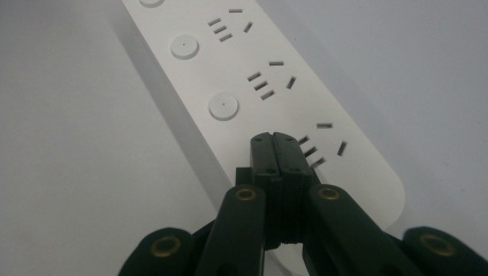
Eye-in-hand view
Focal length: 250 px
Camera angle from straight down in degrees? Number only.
19
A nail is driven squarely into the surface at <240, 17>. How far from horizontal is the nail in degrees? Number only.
89
